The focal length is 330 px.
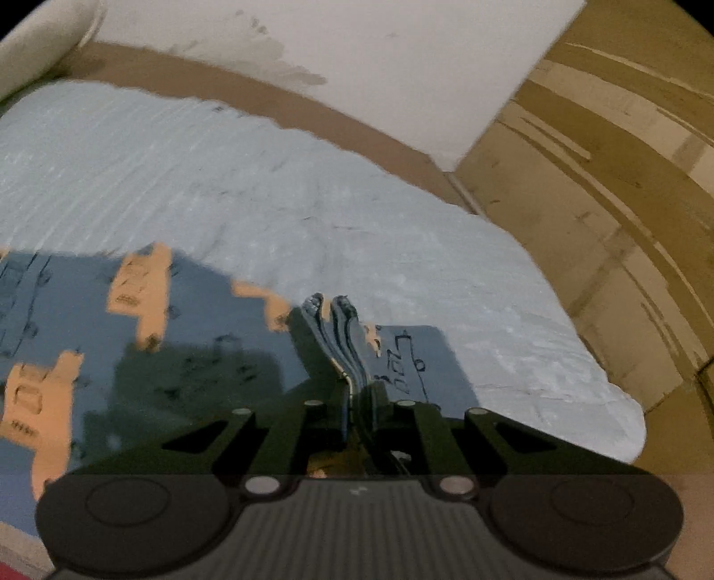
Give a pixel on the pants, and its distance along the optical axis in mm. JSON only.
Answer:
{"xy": [188, 339], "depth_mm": 187}

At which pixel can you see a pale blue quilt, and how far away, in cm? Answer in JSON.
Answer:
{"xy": [268, 192], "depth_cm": 37.9}

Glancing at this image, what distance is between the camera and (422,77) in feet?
3.785

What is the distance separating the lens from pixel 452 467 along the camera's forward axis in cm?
6.8

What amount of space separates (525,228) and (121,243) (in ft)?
3.790

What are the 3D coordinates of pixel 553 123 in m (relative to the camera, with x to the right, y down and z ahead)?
(0.748, -0.724, 0.980)

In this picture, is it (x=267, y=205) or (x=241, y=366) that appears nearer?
(x=241, y=366)

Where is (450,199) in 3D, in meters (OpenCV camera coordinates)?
(0.292, -0.360, 1.022)

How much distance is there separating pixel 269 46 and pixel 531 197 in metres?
1.173

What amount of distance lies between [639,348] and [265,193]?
0.874 meters

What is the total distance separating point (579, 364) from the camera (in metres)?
0.513

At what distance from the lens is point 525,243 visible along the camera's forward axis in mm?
1029

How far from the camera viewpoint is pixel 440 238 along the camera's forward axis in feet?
1.784

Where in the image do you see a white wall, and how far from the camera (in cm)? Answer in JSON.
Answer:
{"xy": [357, 67], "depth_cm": 109.9}

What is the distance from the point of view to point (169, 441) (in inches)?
2.95

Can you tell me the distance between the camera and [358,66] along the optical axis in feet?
3.588

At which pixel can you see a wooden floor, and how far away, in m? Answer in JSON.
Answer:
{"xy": [603, 223], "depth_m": 0.764}

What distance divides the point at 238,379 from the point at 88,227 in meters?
0.191

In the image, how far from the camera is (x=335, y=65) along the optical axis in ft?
3.550

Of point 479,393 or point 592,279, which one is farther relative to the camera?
point 592,279

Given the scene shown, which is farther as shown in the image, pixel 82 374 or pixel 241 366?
pixel 241 366
